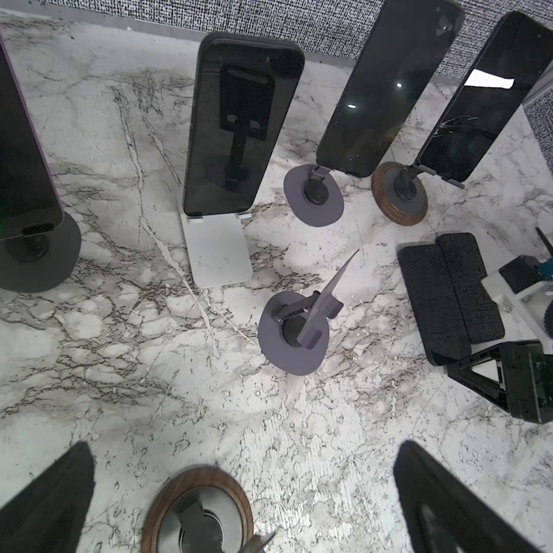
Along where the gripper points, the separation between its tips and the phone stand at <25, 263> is 20 centimeters.
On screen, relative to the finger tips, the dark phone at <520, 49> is higher.
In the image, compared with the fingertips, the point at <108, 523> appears lower.
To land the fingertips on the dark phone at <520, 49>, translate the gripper 28 centimeters to the right, 15 centimeters up and 31 centimeters forward.
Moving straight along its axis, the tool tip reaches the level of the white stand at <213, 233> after 26 centimeters.
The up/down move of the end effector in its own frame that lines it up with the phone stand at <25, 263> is 2 centimeters down.
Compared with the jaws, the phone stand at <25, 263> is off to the left.
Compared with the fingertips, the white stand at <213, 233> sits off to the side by 3 centimeters to the left.
